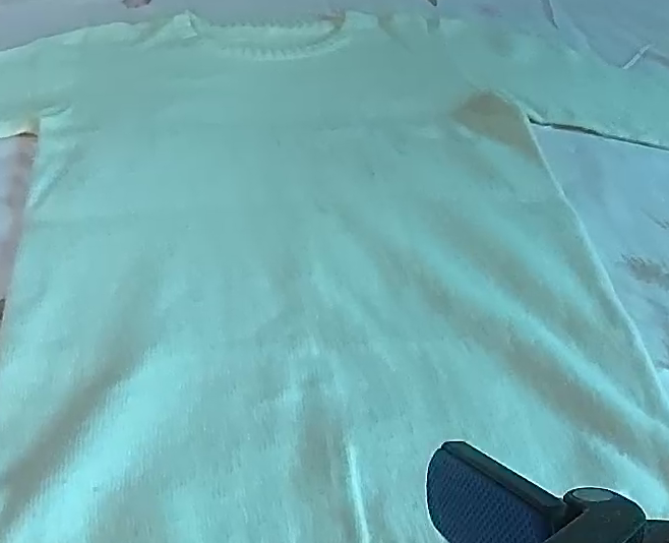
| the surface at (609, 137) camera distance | 0.579 meters |
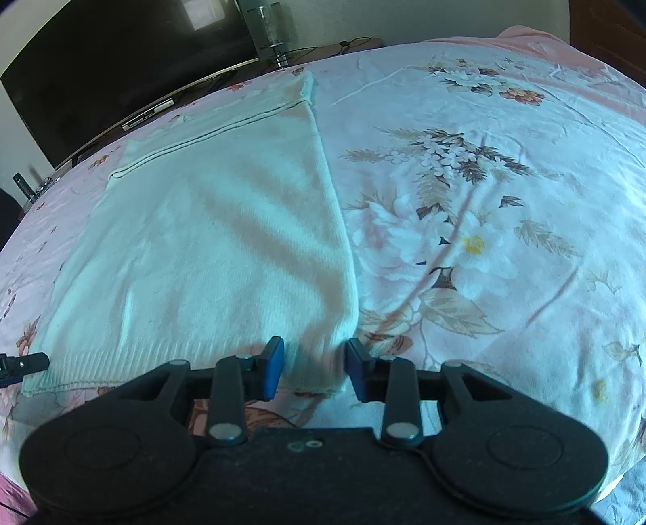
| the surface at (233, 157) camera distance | 0.325 meters |
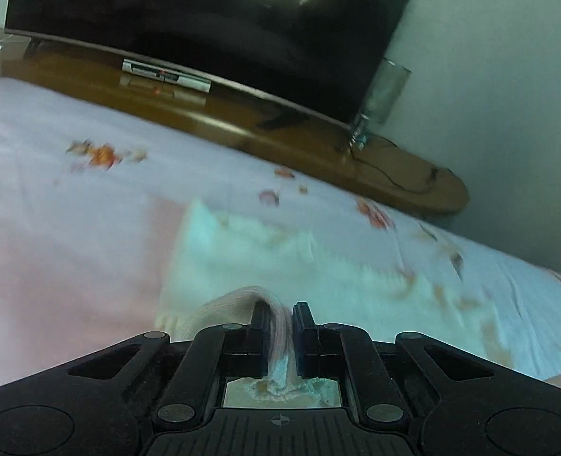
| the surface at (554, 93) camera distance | 0.960 meters |
